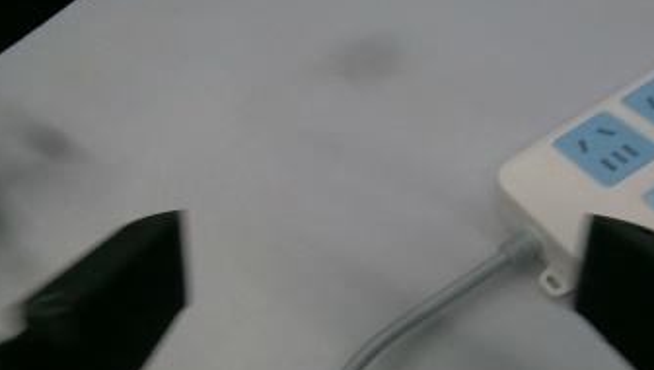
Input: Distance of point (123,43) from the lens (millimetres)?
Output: 436
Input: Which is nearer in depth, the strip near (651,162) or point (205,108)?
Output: strip near (651,162)
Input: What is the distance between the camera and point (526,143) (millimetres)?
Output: 238
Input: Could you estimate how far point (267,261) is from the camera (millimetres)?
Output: 243
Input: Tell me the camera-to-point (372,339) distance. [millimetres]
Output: 193
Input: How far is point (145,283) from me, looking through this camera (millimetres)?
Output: 73
